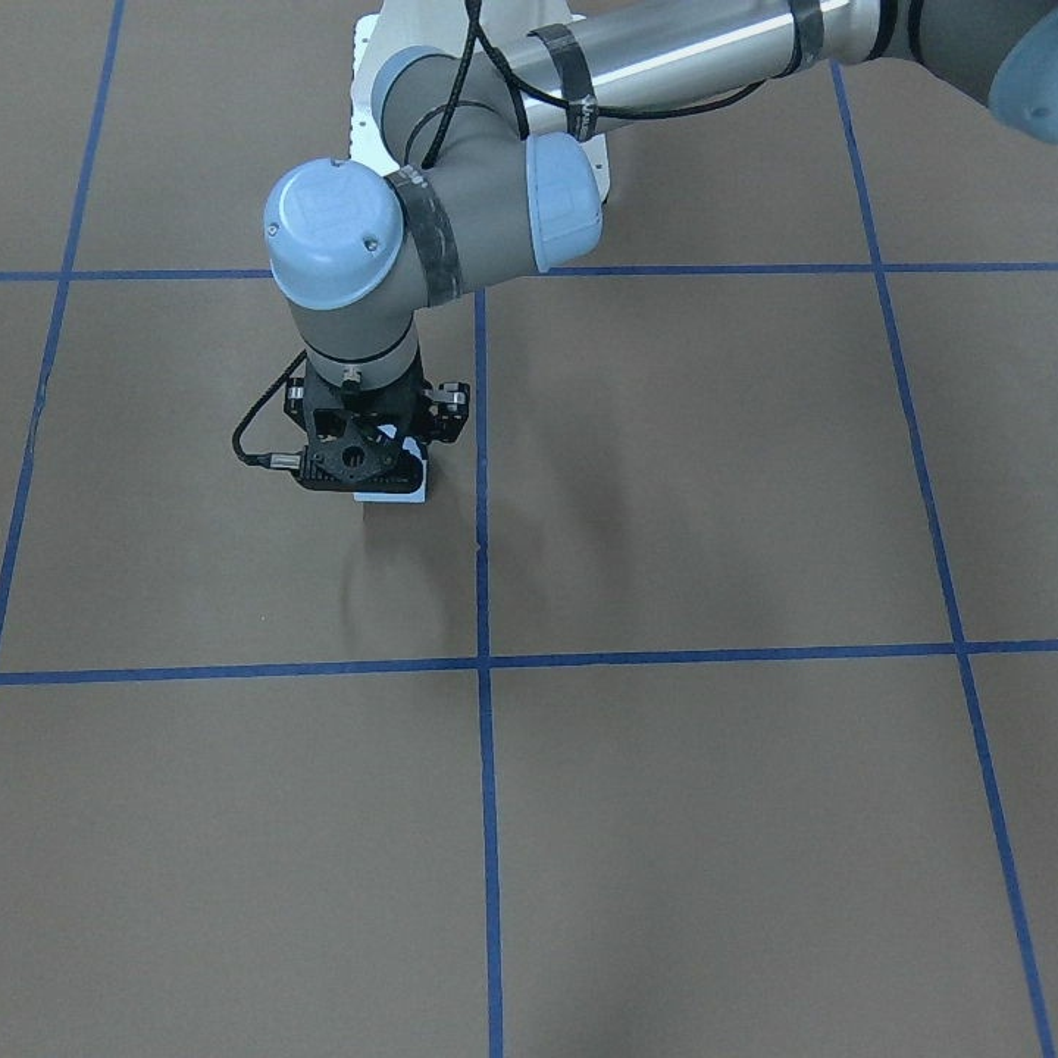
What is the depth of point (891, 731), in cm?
82.4
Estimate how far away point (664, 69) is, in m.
0.691
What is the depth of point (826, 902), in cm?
77.3
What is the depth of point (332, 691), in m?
0.817
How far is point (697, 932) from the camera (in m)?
0.756
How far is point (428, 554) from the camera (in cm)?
87.6
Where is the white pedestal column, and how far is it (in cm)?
(457, 27), 91.0 cm
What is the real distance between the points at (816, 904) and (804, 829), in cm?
5.5
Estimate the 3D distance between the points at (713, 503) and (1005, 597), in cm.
26.5
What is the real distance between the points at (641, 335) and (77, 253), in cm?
55.1
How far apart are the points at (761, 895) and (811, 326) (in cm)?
53.5
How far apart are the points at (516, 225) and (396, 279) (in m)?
0.076
